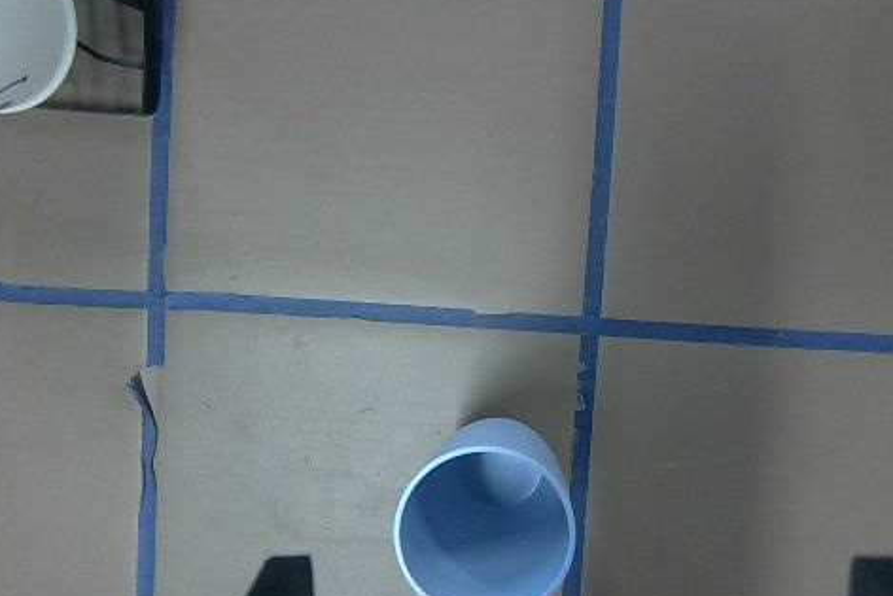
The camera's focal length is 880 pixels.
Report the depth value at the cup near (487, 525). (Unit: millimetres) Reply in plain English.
From the viewpoint of this photo, the cup near (487, 525) is 469 mm away.

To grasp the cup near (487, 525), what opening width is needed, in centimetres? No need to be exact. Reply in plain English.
The physical width of the cup near (487, 525) comes out to 8 cm.

